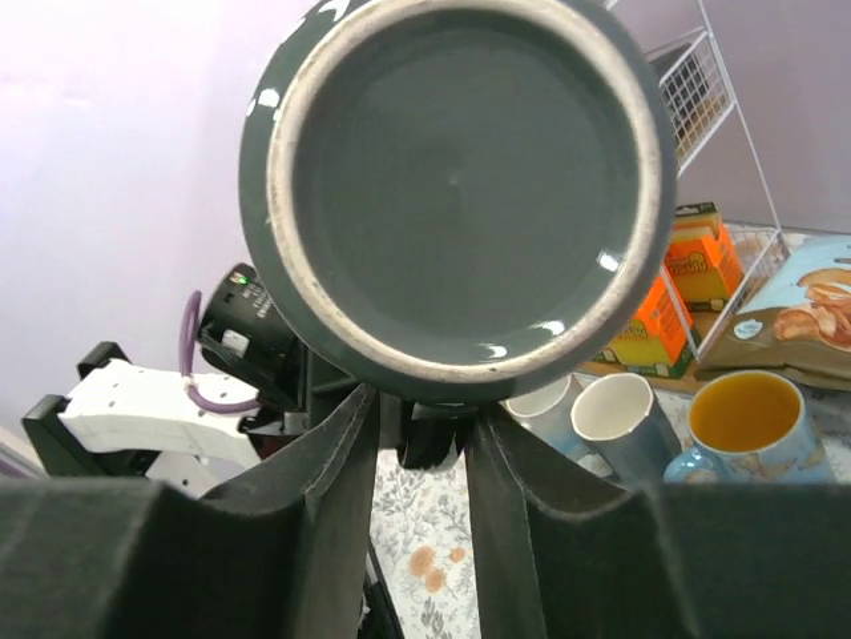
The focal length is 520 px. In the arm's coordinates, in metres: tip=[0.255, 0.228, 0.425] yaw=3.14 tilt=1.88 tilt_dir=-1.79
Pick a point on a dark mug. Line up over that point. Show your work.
Dark mug: at (459, 165)
Spot straight below the gripper: (440, 415)
Gap right in the picture ≈ 0.044 m
Gap up in the picture ≈ -0.004 m
Picture right, in the arm's axes = (cos(yaw), sin(yaw)) = (cos(3.14), sin(3.14)) = (-1.000, 0.002)
Picture up, in the arm's axes = (-sin(yaw), cos(yaw)) = (-0.002, -1.000)
Move = gap right × picture right + gap up × picture up = 0.044 × (-1.000, 0.002) + (-0.004) × (-0.002, -1.000) = (-0.044, 0.004) m
Goal = tip + move = (0.255, 0.228) + (-0.044, 0.004) = (0.211, 0.232) m
Distance to move = √((-0.044)² + 0.004²) = 0.044 m
Lined up to begin with (within 0.02 m)? 0.044 ≥ 0.02, so no
